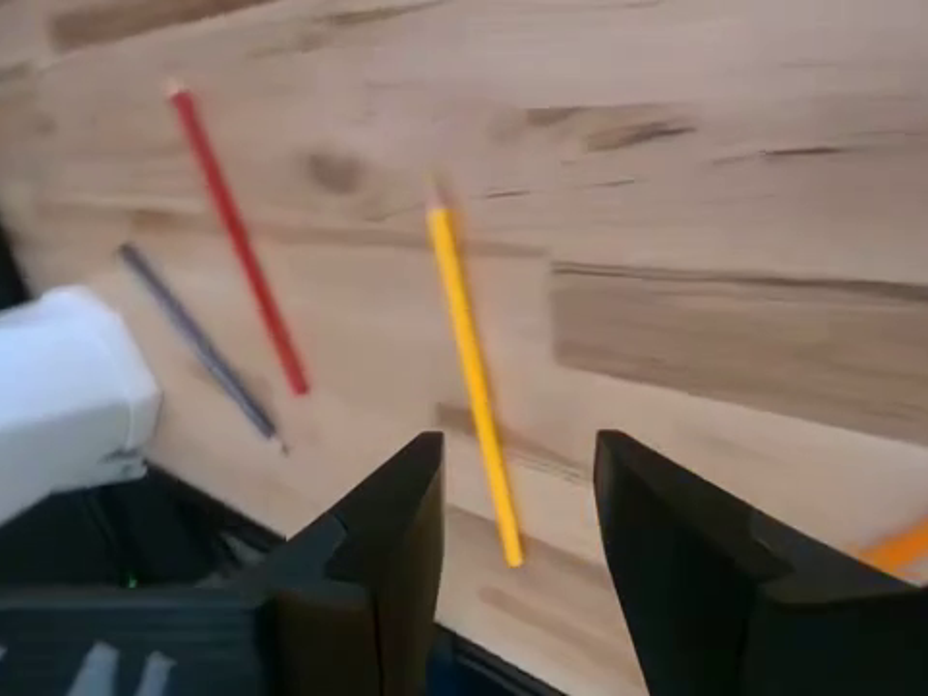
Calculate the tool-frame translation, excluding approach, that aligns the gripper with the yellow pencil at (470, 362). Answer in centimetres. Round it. The gripper should go 1 cm left and 4 cm down.
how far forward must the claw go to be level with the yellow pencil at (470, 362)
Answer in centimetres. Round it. Roughly 14 cm ahead of the tips.
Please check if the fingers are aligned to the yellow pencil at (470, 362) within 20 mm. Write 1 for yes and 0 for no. 0
